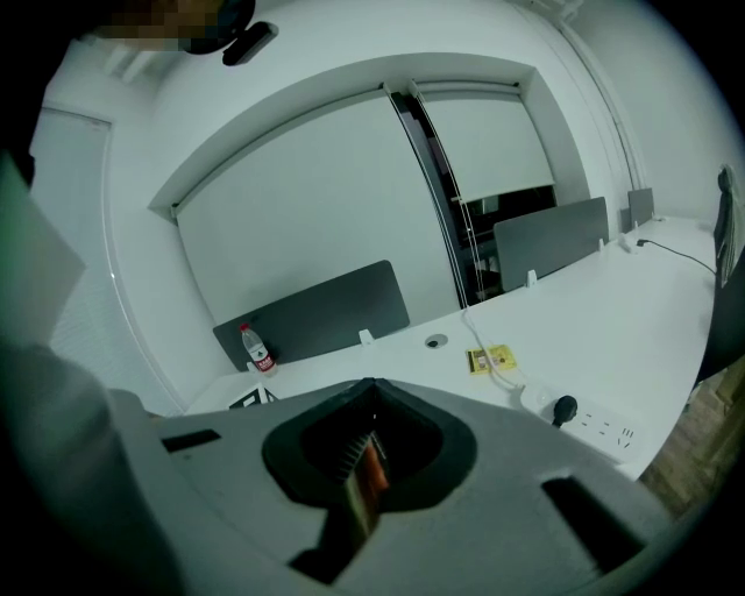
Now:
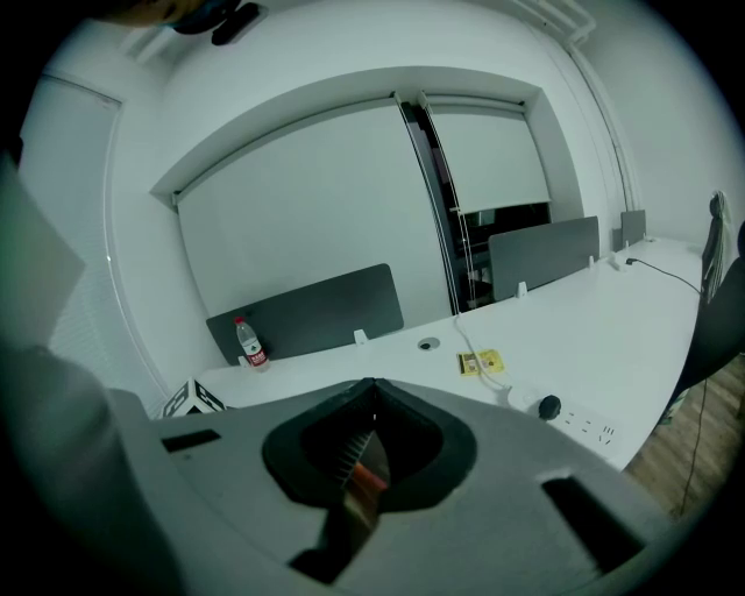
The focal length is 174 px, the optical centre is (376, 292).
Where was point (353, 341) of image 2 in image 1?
[358, 342]
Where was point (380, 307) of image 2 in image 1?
[384, 305]
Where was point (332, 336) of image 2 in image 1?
[337, 338]
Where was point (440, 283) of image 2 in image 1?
[446, 276]
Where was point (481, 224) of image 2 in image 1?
[485, 211]
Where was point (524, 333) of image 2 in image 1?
[535, 325]
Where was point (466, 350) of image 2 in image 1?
[475, 347]
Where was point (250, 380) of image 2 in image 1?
[259, 385]
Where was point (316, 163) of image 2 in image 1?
[309, 163]
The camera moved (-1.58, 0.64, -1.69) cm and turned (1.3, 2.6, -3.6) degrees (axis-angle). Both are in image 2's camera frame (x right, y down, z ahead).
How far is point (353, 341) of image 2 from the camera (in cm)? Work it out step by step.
In image 1: (358, 342)
Lens distortion: small
Without the rotation = (358, 342) rotated by (-1.3, -2.6, 3.6) degrees = (347, 345)
Shift in x = 347 − 353 = -6 px, too small to triangulate
Depth ≈ 59.9 cm
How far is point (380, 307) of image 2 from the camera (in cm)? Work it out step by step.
In image 1: (384, 305)
Lens distortion: small
Without the rotation = (384, 305) rotated by (-1.3, -2.6, 3.6) degrees = (375, 309)
Shift in x = 375 − 380 = -5 px, too small to triangulate
Depth ≈ 56.4 cm
